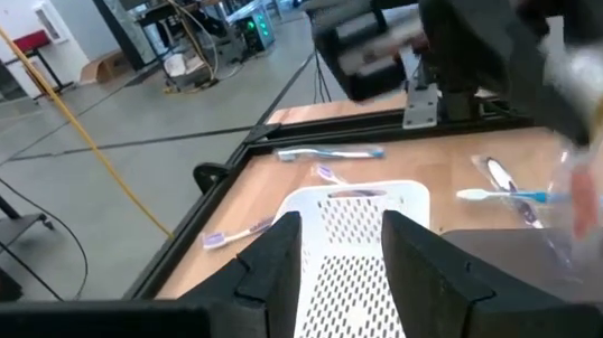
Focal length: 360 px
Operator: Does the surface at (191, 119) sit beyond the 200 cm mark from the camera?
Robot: yes
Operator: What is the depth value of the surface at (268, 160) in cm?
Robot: 62.7 cm
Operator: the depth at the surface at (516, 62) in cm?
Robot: 12.3 cm
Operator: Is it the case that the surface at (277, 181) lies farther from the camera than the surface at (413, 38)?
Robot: yes
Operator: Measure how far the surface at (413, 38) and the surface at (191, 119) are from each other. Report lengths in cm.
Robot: 345.2 cm
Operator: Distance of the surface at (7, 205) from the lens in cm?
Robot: 249.9 cm
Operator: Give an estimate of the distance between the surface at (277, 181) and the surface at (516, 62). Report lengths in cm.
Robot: 46.1 cm
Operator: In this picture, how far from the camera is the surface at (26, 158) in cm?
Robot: 405.6 cm
